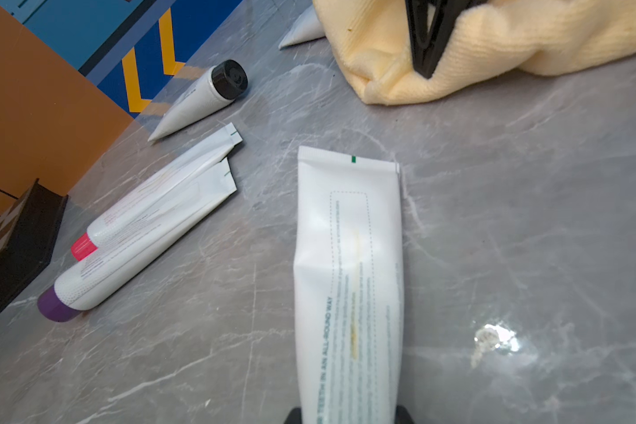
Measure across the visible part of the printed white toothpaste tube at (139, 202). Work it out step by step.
Real size ≈ 15.9 cm
Edges: (71, 252), (236, 131)
Size in the image = √((236 − 71)² + (252 − 131)²) = 205 px
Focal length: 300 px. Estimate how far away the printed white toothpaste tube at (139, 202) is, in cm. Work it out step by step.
Depth = focal length × real size ÷ size in the image = 300 × 15.9 ÷ 205 = 23.3 cm
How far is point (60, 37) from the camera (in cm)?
41.8
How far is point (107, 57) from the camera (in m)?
0.455
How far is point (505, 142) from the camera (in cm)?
13.1
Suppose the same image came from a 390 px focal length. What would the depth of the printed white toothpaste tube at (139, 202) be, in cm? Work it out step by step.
Depth = focal length × real size ÷ size in the image = 390 × 15.9 ÷ 205 = 30.2 cm
